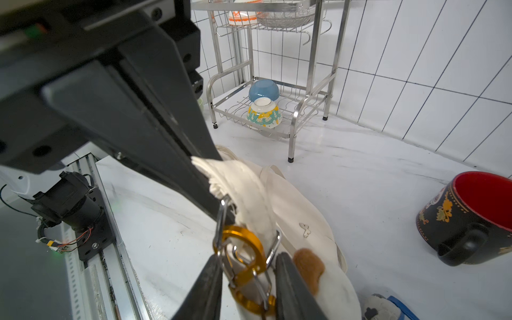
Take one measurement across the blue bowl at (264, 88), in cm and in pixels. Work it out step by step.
Actual size ≈ 10.3 cm
Edges: (249, 90), (278, 89)
Apparent size = √((278 - 249)² + (90 - 89)²) = 29 px
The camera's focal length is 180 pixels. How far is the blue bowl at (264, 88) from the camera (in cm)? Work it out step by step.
Depth = focal length × actual size / apparent size = 180 × 10.3 / 29 = 63.9 cm
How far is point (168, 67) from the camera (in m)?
0.068
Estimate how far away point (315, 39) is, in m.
0.356
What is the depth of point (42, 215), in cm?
36.9
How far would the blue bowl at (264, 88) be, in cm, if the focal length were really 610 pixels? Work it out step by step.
Depth = focal length × actual size / apparent size = 610 × 10.3 / 29 = 216.7 cm
